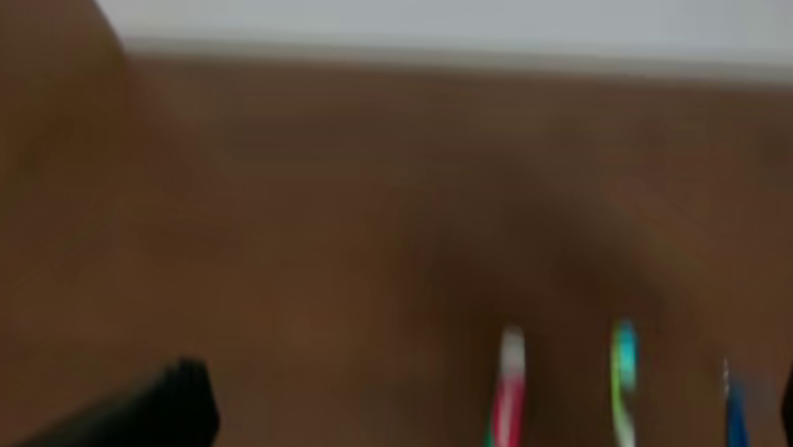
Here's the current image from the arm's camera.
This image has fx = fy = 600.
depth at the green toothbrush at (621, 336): 454 millimeters
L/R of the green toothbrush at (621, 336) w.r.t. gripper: Right
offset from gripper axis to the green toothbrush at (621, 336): Right: 104 millimeters, down: 239 millimeters
